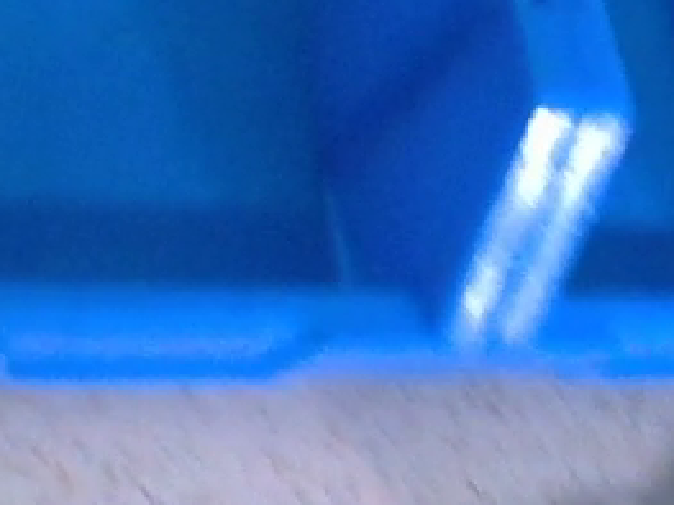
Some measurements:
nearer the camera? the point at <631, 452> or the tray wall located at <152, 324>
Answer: That would be the tray wall located at <152, 324>.
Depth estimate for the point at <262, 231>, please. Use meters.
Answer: That's 0.29 meters.
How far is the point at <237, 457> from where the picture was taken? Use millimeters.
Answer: About 273 millimeters.
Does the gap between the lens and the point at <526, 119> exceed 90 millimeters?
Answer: Yes
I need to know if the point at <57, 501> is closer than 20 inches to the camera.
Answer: Yes
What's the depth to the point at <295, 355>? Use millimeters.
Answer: Maybe 236 millimeters.
